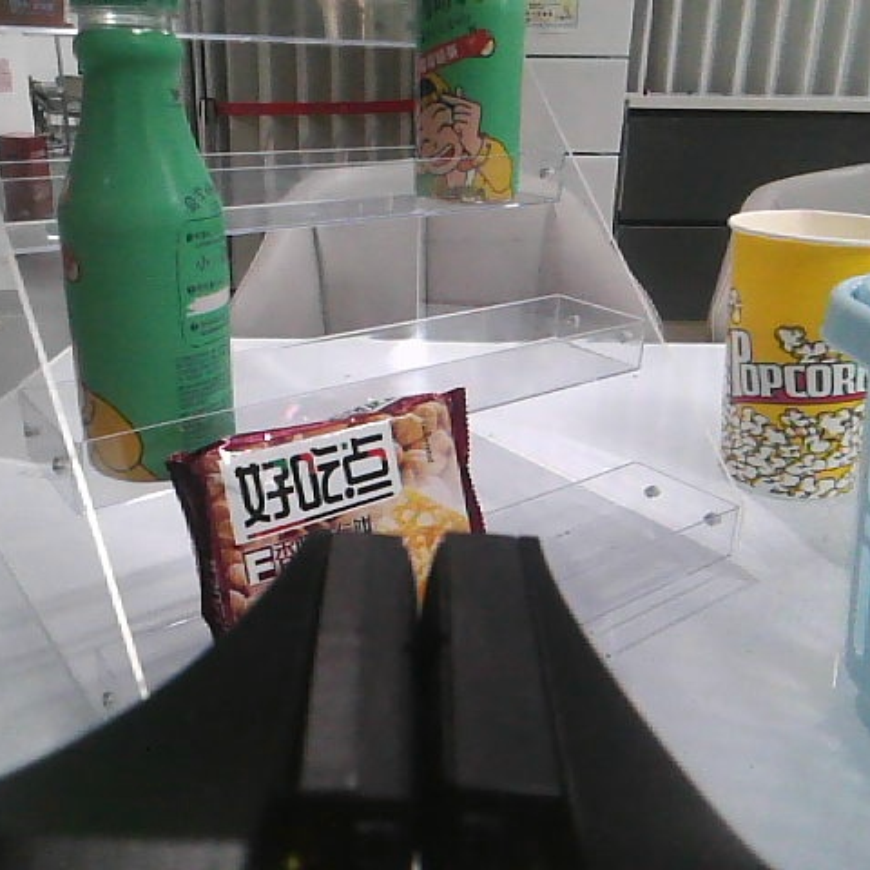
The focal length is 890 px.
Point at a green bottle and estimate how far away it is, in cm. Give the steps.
Pixel: (142, 222)
Edges: (63, 245), (223, 229)
Size in pixels = √((223 − 63)² + (245 − 229)²) = 161 px
Physical size ≈ 6.2 cm
Distance = focal length × physical size ÷ size in pixels = 890 × 6.2 ÷ 161 = 34.3 cm
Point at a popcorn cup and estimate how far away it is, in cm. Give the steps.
Pixel: (794, 394)
Edges: (821, 496), (831, 212)
Size in pixels = √((831 − 821)² + (496 − 212)²) = 284 px
Physical size ≈ 19.3 cm
Distance = focal length × physical size ÷ size in pixels = 890 × 19.3 ÷ 284 = 60.5 cm
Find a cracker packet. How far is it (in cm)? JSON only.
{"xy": [379, 470], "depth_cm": 38.4}
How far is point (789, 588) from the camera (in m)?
0.497
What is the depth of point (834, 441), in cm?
58.0
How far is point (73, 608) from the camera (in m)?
0.469
